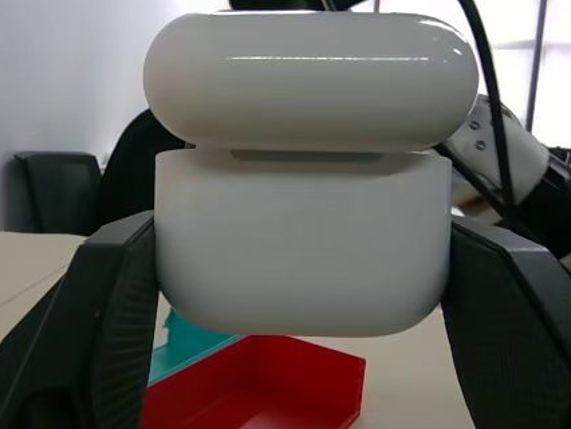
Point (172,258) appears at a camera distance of 8.9 cm.
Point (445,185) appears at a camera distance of 9.0 cm.
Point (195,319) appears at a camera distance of 9.2 cm.
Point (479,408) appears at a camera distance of 8.2 cm.
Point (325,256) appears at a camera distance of 8.7 cm.
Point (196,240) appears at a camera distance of 8.8 cm.
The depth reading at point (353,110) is 7.8 cm.
